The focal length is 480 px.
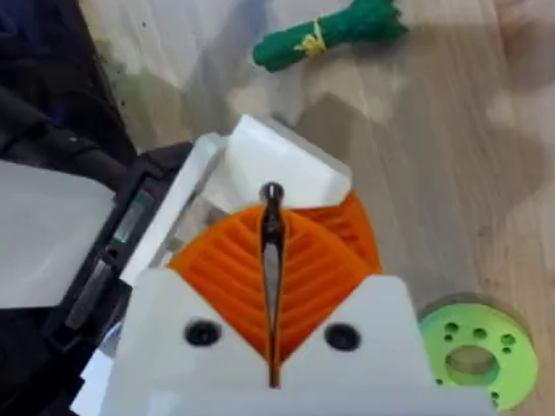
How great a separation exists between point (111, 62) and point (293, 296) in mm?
310

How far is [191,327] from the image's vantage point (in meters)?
0.14

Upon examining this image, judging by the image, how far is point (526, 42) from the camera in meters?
0.31

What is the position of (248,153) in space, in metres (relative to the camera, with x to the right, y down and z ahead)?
(-0.012, -0.022, 0.194)

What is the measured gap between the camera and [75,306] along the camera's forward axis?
21.0 cm

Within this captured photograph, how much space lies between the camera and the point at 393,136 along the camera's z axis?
0.35 m

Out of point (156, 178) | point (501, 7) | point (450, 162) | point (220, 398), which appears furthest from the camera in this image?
point (450, 162)

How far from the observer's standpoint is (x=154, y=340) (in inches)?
5.22

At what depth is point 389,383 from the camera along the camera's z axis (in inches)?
4.75

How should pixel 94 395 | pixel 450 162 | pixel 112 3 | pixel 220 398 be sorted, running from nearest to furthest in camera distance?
pixel 220 398
pixel 94 395
pixel 450 162
pixel 112 3

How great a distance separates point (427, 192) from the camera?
0.35 metres

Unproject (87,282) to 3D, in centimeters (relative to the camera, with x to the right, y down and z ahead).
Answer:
(-8.2, 3.2, 20.6)

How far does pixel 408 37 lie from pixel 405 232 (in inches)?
5.46

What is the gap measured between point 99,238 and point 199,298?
0.245 ft

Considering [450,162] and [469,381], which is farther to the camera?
[469,381]

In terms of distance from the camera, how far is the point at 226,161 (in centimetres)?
19.6

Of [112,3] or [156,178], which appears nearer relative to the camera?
[156,178]

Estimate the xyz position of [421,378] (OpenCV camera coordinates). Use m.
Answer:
(0.036, 0.043, 0.122)

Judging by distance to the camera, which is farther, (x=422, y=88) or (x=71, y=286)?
(x=422, y=88)

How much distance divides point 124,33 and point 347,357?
0.34 m

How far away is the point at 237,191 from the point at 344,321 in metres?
0.08

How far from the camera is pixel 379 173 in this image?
1.175ft

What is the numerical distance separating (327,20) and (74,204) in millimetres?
214
